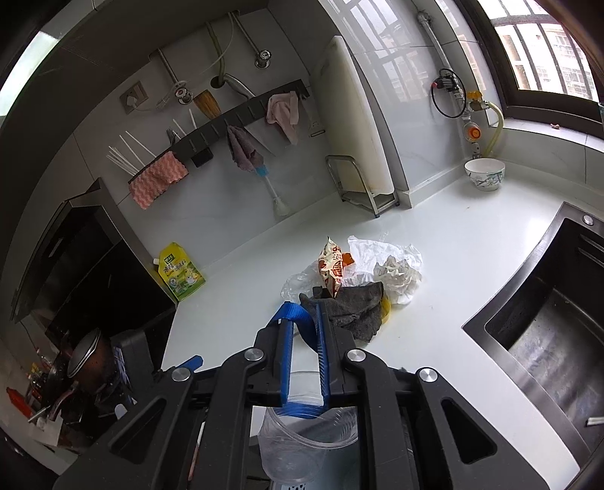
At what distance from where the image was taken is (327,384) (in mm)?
70

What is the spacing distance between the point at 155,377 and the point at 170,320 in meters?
0.557

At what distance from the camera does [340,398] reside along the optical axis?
0.066 m

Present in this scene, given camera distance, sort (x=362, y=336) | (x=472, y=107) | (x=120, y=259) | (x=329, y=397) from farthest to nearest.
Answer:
(x=120, y=259) → (x=472, y=107) → (x=362, y=336) → (x=329, y=397)

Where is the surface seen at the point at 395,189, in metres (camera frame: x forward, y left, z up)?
(0.557, -0.242, 0.178)

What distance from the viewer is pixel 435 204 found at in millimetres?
495

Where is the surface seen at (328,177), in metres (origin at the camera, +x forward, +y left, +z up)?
(0.723, -0.082, 0.261)

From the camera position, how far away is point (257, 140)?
0.607 m

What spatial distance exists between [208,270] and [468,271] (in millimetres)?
740

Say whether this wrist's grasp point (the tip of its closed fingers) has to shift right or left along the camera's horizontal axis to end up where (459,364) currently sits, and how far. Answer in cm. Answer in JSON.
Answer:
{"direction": "right", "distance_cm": 18.6}

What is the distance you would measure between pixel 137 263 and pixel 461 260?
842mm

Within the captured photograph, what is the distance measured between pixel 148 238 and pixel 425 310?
80.3 cm

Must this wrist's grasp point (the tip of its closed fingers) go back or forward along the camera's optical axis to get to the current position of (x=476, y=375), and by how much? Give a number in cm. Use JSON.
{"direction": "forward", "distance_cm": 5.8}

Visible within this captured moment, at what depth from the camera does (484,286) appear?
10.60 inches

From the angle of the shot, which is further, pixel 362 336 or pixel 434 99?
pixel 434 99

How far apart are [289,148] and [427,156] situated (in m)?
0.398

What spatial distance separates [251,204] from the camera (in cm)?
70.7

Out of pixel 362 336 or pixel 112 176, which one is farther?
pixel 112 176

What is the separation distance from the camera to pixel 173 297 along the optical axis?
2.295 feet

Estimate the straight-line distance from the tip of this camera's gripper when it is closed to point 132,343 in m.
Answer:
0.164

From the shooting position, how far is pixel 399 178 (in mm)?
525

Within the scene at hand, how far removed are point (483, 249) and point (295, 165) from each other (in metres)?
0.564

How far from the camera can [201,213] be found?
677 millimetres

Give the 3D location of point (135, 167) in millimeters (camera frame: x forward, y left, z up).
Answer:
(521, 502, 271)

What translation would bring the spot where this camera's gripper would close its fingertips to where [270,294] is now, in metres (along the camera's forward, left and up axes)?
(0.385, 0.074, -0.045)

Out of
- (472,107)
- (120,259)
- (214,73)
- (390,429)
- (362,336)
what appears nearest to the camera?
(390,429)
